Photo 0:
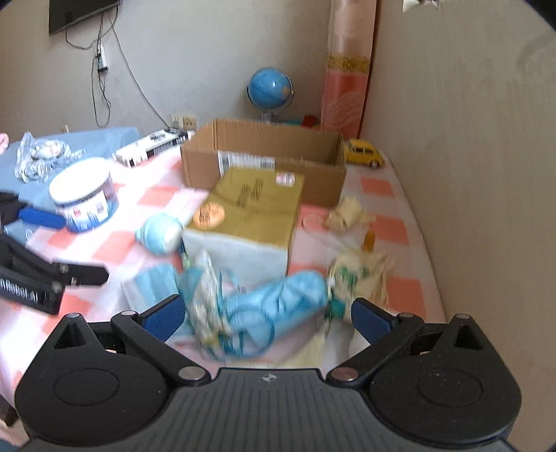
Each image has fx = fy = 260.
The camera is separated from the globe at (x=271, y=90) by 99 cm.
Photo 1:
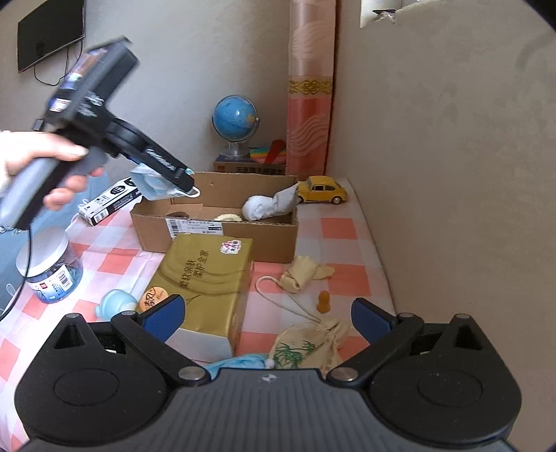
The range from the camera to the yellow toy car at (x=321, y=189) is 46 cm.
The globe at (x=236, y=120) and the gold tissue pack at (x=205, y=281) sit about 95 cm from each other.
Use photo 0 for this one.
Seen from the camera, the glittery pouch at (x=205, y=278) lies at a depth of 20 cm.
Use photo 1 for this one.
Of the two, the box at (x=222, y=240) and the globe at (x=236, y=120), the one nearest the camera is the box.
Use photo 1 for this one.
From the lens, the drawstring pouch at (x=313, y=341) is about 21 cm away.
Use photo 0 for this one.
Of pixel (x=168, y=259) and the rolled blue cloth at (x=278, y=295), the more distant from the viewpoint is pixel (x=168, y=259).
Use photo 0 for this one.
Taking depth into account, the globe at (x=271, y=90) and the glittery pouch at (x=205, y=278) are 103 cm apart.
